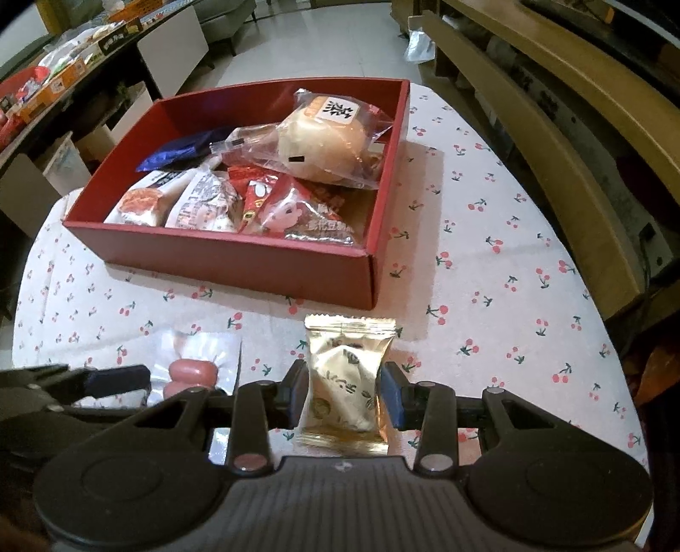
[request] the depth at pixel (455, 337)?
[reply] 19.4 cm
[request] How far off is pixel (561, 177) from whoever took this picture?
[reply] 21.8 cm
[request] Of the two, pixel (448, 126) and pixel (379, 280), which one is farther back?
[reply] pixel (448, 126)
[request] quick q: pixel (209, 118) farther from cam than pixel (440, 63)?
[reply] no
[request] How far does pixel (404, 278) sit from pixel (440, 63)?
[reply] 67.7 cm
